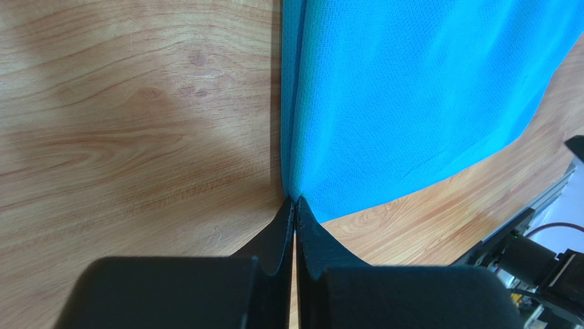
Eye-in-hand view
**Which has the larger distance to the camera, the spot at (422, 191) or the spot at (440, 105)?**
the spot at (422, 191)

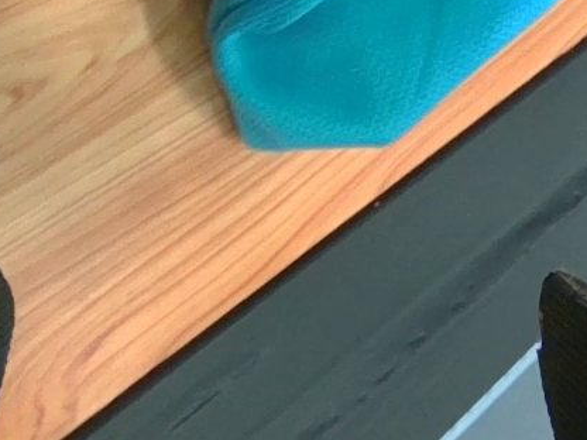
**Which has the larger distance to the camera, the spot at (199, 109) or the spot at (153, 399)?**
the spot at (153, 399)

